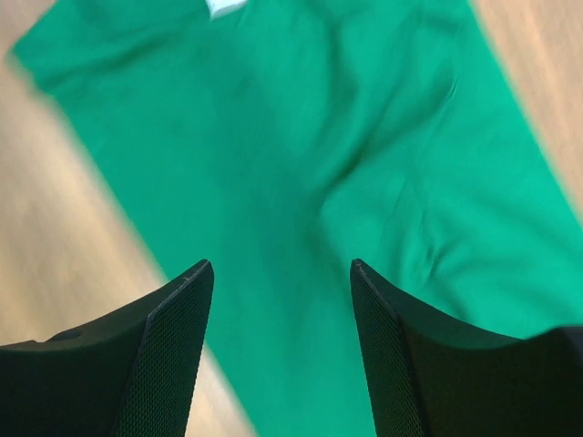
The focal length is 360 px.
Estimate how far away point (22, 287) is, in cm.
21.1
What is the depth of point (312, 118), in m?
0.21
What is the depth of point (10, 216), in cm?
20.5
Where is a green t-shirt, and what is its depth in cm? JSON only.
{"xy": [278, 140], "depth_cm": 20.7}
